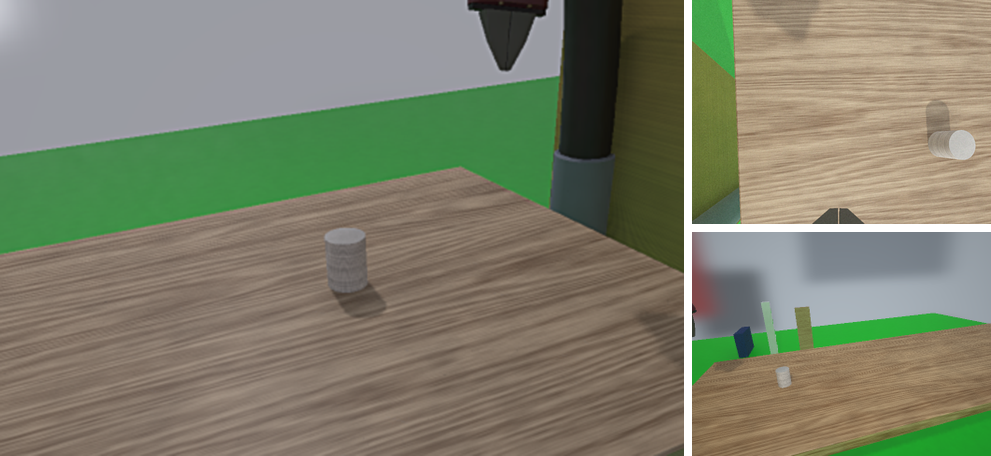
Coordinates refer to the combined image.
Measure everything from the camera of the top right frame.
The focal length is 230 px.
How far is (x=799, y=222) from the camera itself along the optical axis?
1.062 feet

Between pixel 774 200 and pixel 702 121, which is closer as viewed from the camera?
pixel 774 200

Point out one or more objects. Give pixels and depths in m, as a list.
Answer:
- cylinder (952, 144): 0.318 m

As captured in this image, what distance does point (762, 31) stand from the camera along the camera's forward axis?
349 millimetres

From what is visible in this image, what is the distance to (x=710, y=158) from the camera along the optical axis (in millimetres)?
710

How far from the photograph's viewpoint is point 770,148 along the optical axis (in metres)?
0.33

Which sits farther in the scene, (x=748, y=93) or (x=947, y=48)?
(x=947, y=48)

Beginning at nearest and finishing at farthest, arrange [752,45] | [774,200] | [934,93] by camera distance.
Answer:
[774,200], [752,45], [934,93]

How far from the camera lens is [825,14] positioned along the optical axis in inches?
14.53

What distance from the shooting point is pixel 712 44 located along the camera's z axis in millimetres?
1136

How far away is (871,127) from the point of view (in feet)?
1.18

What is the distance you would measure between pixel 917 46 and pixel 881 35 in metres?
0.07

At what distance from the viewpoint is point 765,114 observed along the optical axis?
334mm

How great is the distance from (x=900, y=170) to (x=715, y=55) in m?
1.12

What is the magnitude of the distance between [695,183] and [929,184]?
58.4 cm

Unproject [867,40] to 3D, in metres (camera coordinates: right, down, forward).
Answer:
(0.044, -0.119, 0.376)

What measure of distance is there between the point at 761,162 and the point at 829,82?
0.16 meters

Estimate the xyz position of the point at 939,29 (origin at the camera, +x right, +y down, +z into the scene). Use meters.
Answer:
(0.174, -0.146, 0.401)
